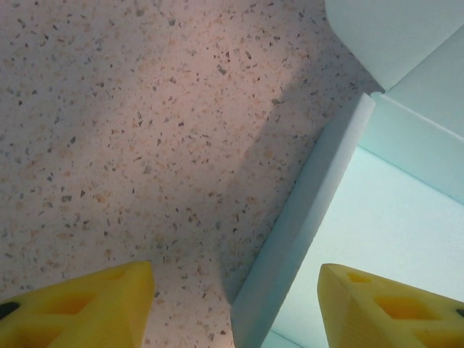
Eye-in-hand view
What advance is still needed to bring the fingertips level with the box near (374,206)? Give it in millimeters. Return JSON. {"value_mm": 50}
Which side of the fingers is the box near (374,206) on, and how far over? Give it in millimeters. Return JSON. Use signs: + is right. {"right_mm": 68}
